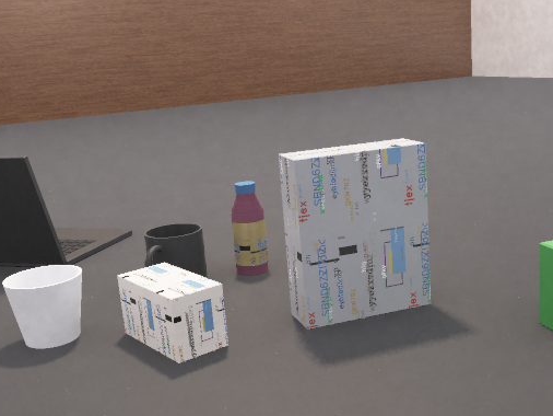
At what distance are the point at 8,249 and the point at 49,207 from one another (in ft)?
1.671

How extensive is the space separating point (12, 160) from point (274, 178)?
32.38 inches

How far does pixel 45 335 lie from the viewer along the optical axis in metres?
0.864

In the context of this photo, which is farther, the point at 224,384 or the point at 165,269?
the point at 165,269

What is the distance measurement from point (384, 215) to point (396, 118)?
2.141 m

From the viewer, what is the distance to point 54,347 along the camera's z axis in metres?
0.870

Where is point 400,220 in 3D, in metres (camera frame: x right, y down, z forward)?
(0.148, 0.015, 0.866)

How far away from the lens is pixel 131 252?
126.4 cm

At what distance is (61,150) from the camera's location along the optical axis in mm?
2785

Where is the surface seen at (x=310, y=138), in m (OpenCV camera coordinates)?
(0.120, -0.242, 2.550)

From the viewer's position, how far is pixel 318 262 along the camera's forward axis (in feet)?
2.767

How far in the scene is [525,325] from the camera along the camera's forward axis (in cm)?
81.2

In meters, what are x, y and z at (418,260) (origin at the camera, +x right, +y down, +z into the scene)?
(0.172, 0.063, 0.884)

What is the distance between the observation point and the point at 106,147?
109.23 inches

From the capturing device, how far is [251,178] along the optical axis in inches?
73.43

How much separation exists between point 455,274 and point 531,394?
1.170 feet

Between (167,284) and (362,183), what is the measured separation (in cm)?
25.0

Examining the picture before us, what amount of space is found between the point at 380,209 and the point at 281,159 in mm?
131

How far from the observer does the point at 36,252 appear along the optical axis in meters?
1.200
